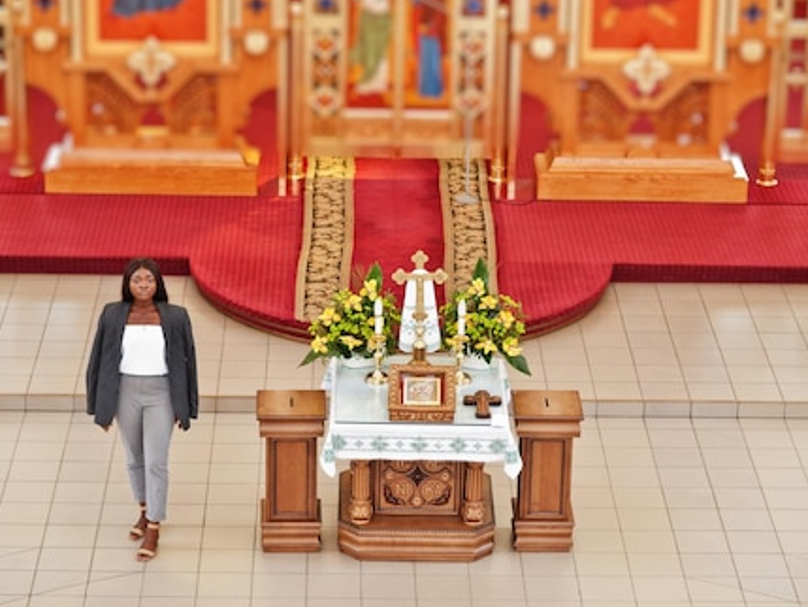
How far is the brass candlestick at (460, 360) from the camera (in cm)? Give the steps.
Endpoints: (458, 334), (464, 385)
Real size: about 26.6 cm
Apparent size = sqrt((464 - 458)^2 + (385 - 334)^2) = 51 px
Focal length: about 2380 px
Depth = focal length * real size / apparent size = 2380 * 26.6 / 51 = 1241.3 cm
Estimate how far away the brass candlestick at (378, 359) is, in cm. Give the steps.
Endpoints: (383, 334), (375, 385)
Real size: about 27.0 cm
Apparent size = sqrt((383 - 375)^2 + (385 - 334)^2) = 52 px
Depth = focal length * real size / apparent size = 2380 * 27.0 / 52 = 1235.8 cm
